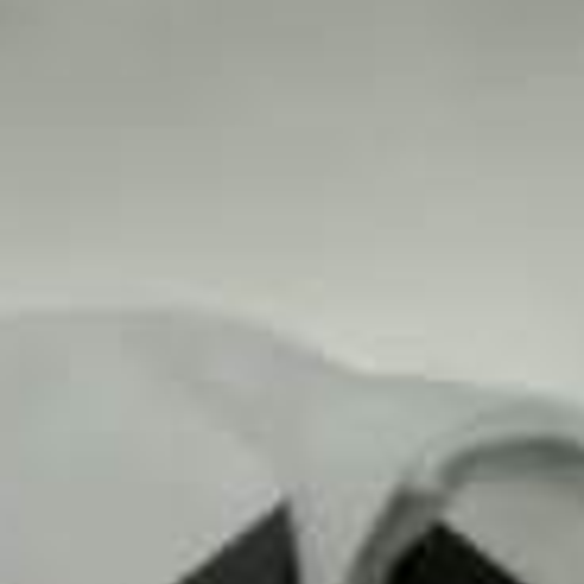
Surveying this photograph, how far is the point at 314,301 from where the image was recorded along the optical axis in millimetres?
257

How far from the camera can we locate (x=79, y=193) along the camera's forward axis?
28.1 cm

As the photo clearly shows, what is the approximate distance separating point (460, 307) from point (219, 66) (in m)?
0.06

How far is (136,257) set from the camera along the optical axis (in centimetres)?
27.7

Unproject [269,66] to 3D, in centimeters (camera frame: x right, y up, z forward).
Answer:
(-0.4, 3.9, 25.1)

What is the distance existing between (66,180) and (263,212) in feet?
0.15

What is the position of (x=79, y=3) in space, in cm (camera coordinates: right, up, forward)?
(-3.9, 5.3, 26.7)

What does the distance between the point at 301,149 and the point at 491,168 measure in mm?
36

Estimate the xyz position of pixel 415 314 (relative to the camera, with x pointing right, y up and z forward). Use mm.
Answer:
(21, -4, 247)

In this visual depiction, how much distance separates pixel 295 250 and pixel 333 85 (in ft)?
0.10

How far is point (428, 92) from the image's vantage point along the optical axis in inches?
9.36

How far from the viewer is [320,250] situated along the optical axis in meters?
0.26

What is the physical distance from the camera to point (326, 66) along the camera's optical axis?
0.25 metres

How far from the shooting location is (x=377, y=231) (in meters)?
0.25

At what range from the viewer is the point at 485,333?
23.9 centimetres

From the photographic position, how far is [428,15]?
233 millimetres
